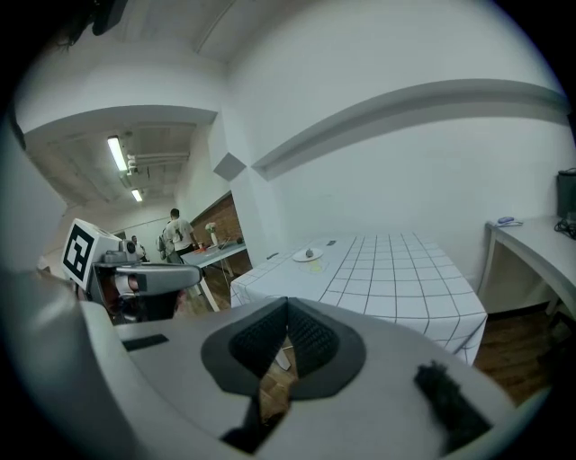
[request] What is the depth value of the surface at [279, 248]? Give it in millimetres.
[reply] 1285 millimetres
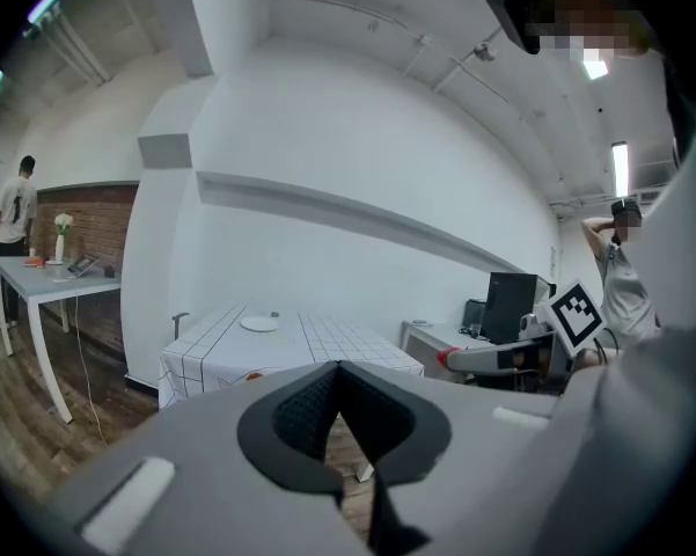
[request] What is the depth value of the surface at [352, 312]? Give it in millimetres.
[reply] 1157 millimetres
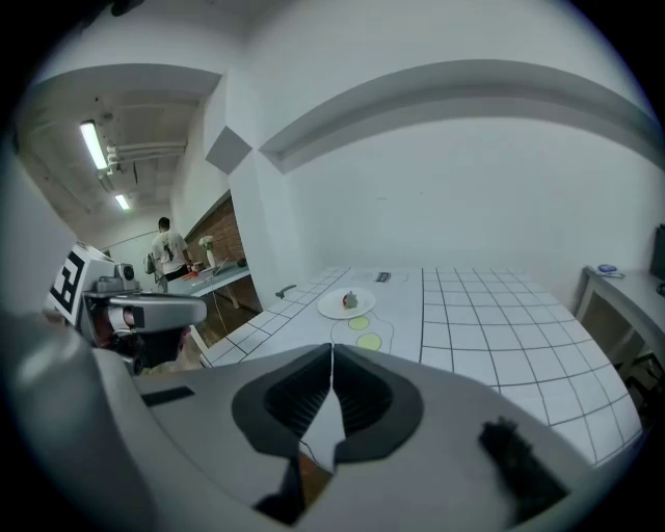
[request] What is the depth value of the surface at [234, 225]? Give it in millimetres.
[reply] 1453 millimetres
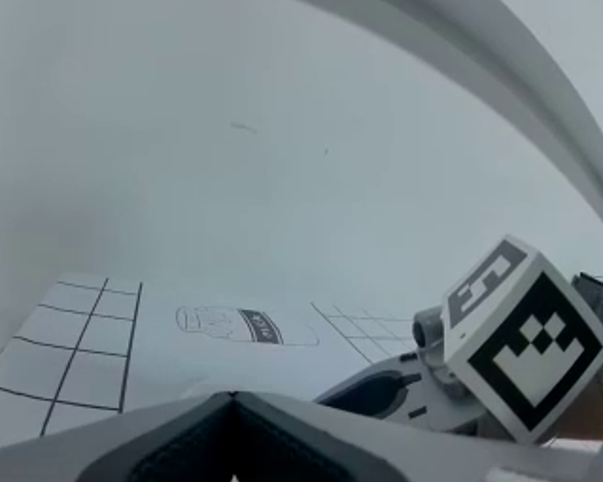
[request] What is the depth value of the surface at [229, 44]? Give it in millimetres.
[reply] 441 millimetres
